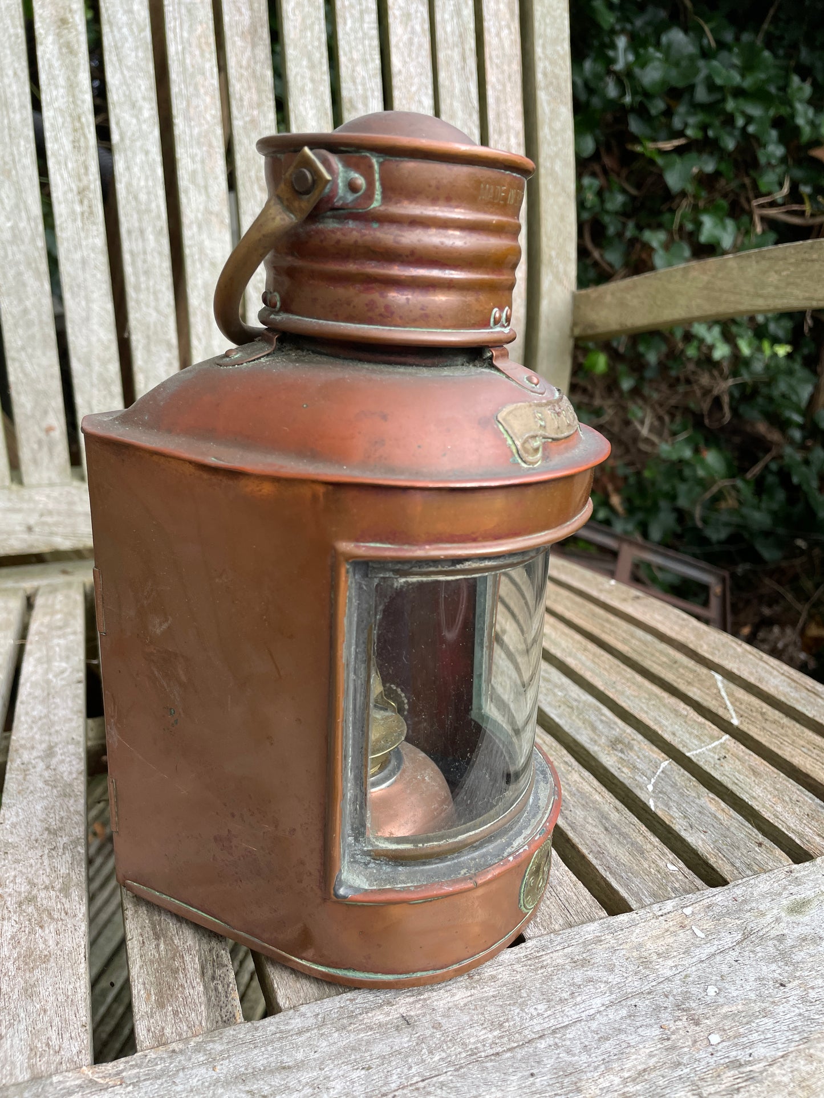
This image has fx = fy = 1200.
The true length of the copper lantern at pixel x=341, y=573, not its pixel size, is 10.2 inches.
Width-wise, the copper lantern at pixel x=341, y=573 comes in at 5.3 inches.
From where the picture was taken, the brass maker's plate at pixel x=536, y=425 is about 13.9 inches away.
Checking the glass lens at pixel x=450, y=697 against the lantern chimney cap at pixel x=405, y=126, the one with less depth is the lantern chimney cap.
